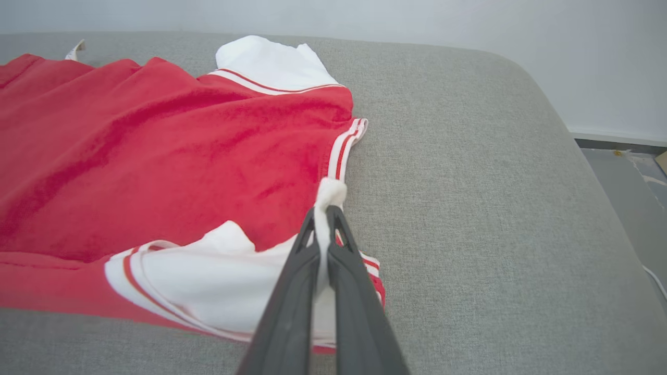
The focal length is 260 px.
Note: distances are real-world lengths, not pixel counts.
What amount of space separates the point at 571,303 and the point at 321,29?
0.559 meters

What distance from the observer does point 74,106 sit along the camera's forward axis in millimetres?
239

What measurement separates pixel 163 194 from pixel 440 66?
35.9 cm

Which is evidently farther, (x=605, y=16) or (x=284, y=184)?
(x=605, y=16)

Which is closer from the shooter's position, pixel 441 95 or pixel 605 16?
pixel 441 95

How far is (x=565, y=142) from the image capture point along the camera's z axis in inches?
11.70

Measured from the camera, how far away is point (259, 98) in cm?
24.5

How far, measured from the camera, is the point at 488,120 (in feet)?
0.963

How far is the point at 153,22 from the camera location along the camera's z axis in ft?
1.569

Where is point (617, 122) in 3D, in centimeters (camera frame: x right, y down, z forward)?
(79.1, -24.1, 67.1)

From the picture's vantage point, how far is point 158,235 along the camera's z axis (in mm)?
192

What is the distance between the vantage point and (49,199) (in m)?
0.200

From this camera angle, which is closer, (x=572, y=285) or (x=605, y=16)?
(x=572, y=285)

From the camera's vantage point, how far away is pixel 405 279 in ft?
0.663

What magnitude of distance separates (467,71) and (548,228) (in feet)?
0.767

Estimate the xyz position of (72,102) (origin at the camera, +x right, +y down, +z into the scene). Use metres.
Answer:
(-0.257, -0.105, 0.240)

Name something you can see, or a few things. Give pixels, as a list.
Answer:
- white sleeve (328, 195)

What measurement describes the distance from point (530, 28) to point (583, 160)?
1.196 feet
